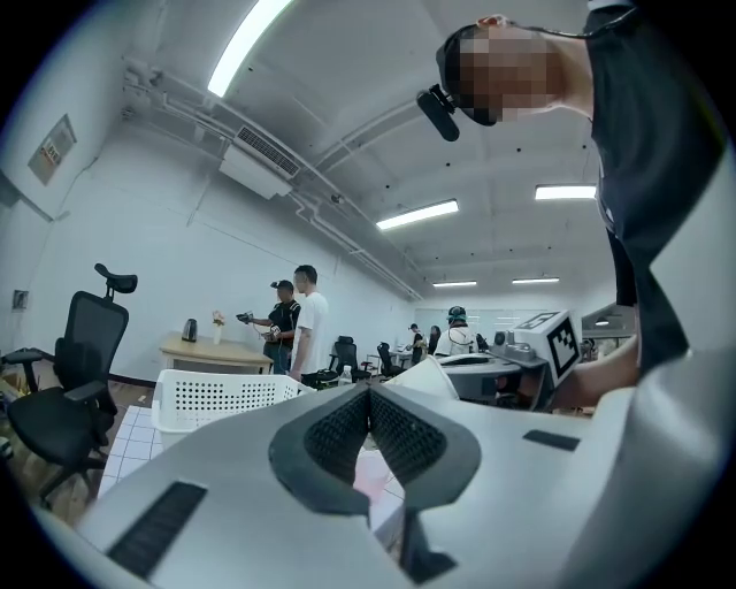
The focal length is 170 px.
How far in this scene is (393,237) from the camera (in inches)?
166.95

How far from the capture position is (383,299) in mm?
5030

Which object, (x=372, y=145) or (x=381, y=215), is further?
(x=381, y=215)

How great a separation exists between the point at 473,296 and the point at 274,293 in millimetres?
5566

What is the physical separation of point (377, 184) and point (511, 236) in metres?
3.251

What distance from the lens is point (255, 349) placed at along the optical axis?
2.278 meters

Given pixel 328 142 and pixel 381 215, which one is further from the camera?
pixel 381 215

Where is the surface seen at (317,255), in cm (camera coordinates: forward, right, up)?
(323.2, -92.7, 78.7)

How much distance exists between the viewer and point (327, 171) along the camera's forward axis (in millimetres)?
2323

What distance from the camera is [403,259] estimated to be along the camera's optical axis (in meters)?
5.085

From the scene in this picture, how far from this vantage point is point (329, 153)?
1.866m

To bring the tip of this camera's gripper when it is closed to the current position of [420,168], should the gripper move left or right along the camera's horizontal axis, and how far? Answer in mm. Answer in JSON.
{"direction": "right", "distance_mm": 833}

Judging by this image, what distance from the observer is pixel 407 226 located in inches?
146.92

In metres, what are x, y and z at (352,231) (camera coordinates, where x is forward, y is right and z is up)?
(3.663, -0.298, 1.427)

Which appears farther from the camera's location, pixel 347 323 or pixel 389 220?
pixel 347 323

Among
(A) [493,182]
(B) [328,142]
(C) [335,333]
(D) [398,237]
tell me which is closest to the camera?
(B) [328,142]

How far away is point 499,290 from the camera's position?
15.323 feet

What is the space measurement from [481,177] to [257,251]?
367.4 centimetres

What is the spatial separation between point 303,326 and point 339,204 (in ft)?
8.027

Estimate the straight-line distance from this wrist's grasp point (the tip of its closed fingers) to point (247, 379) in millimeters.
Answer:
486

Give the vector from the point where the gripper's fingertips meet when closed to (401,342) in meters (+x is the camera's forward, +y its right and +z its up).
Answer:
(5.858, 1.262, -1.566)

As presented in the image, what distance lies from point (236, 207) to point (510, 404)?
3.118m

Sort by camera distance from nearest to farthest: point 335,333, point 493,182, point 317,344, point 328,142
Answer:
point 317,344
point 328,142
point 493,182
point 335,333

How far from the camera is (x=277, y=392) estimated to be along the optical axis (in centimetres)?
47.4

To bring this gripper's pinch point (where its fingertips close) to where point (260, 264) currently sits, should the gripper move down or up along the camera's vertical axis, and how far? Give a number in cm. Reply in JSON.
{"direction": "up", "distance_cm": 55.0}

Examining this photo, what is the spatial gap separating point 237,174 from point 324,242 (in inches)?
76.84

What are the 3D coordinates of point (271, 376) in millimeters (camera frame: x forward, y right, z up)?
(468, -289, -247)
